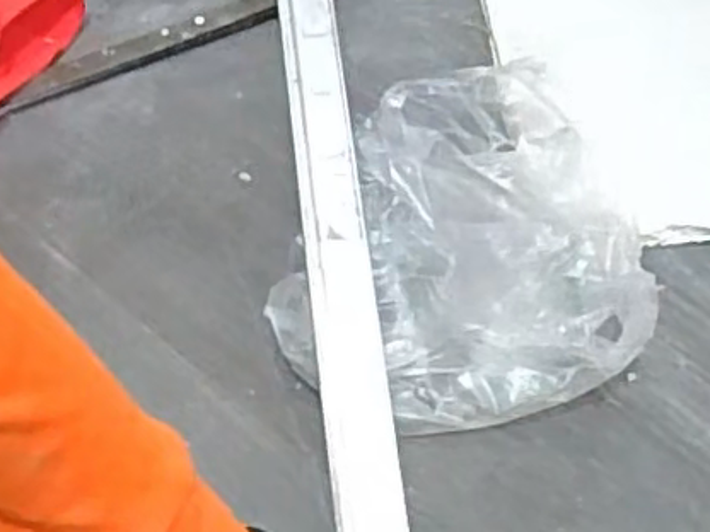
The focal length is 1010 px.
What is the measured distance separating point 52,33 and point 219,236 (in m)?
0.21

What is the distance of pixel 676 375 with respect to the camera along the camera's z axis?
625 mm

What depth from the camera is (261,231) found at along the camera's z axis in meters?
0.66

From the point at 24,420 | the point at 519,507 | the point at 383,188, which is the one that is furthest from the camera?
the point at 383,188

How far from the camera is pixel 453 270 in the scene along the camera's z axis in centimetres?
60.3

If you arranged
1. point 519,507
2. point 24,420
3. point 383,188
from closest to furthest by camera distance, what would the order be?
1. point 24,420
2. point 519,507
3. point 383,188

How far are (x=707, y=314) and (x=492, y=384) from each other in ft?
0.53

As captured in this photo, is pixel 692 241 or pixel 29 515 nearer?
pixel 29 515

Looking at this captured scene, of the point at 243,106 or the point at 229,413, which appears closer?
the point at 229,413

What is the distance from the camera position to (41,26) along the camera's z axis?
0.73m

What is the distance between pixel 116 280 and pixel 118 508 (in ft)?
1.08

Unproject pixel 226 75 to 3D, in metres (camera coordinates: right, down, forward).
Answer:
(-0.094, -0.138, 0.730)

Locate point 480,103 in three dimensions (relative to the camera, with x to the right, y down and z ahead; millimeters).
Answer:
(82, -107, 662)

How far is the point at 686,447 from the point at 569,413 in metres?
0.07

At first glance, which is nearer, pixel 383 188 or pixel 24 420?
pixel 24 420

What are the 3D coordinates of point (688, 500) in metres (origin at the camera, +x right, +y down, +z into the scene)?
(0.194, 0.136, 0.589)

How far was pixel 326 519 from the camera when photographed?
570mm

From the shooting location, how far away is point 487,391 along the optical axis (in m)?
0.59

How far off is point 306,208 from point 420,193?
7.8cm

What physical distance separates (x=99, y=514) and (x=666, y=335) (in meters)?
0.41

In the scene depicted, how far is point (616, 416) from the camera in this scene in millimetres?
607

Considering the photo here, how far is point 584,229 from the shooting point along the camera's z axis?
1.830ft

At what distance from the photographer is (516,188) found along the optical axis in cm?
60.9
